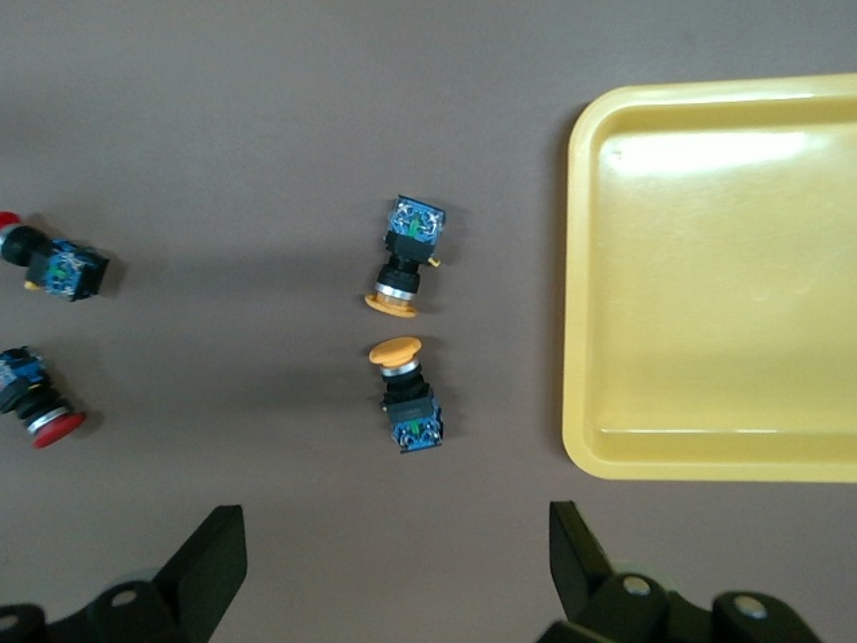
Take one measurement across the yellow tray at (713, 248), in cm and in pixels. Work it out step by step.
Physical span ~ 26.2 cm
Edges: (710, 83), (710, 478)
Span in pixels = 478 - 83 = 395 px
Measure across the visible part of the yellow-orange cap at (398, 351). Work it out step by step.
Physical span ~ 3.8 cm
Edges: (370, 361), (421, 344)
Span in pixels = sqrt((421 - 370)**2 + (361 - 344)**2) = 54 px
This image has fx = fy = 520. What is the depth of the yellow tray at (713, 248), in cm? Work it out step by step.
Distance from the camera = focal length * physical span / span in pixels = 520 * 26.2 / 395 = 34.5 cm
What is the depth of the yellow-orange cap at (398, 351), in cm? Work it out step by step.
Distance from the camera = focal length * physical span / span in pixels = 520 * 3.8 / 54 = 36.6 cm
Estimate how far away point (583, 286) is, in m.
0.342
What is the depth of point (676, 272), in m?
0.362
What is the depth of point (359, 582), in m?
0.442
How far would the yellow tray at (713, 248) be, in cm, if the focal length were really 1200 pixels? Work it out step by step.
Distance from the camera = focal length * physical span / span in pixels = 1200 * 26.2 / 395 = 79.6 cm
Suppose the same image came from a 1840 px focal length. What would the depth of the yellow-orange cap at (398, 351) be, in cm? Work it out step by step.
Distance from the camera = focal length * physical span / span in pixels = 1840 * 3.8 / 54 = 129.5 cm
